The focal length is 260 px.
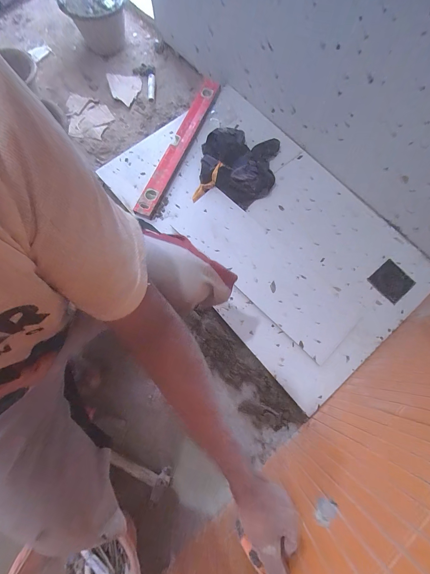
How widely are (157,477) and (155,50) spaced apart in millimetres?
1582

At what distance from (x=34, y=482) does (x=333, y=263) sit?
0.83m

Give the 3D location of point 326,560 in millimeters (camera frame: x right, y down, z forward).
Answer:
(136, 333, 312)

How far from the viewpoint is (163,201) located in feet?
2.81

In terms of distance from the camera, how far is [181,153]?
873mm

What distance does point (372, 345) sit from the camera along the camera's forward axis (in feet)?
2.37

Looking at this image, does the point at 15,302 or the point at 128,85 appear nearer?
the point at 15,302

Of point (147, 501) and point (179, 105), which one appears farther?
point (179, 105)

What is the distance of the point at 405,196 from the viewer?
2.397 ft

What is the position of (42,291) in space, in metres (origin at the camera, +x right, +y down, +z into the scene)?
(-0.138, 0.004, 0.208)

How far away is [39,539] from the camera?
359 mm

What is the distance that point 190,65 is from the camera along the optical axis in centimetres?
108.0

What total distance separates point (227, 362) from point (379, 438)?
393 mm

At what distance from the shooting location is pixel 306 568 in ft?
1.05

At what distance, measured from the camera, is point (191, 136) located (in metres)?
0.92

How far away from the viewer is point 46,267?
7.85 inches

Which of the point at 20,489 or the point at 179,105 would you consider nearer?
the point at 20,489

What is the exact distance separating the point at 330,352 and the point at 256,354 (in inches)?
8.10

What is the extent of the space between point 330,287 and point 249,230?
299 mm

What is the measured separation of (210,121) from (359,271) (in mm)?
733

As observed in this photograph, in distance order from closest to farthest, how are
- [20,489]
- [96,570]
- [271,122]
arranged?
[20,489]
[96,570]
[271,122]

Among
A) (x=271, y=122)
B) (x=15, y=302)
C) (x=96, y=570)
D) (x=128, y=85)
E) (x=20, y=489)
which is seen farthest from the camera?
(x=128, y=85)

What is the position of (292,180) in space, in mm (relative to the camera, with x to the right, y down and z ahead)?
(258, -351, 860)
